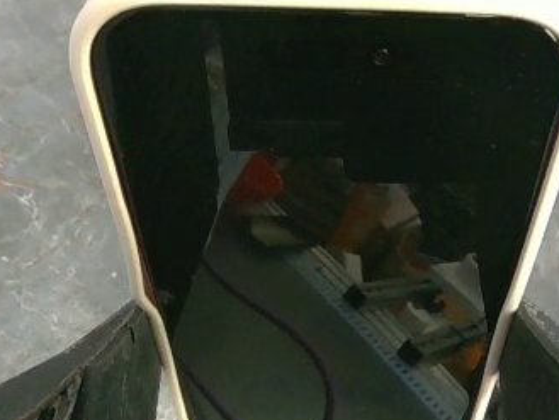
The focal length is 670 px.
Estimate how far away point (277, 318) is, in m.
0.137
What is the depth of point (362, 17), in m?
0.094
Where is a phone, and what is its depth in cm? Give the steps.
Position in the image: (321, 130)
Edge pixels: (116, 218), (544, 230)
Size in the image = sqrt((544 - 116)**2 + (230 - 218)**2) = 428 px
Actual size ~ 7.5 cm
Depth = focal length * actual size / size in the image = 670 * 7.5 / 428 = 11.7 cm
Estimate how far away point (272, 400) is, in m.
0.156
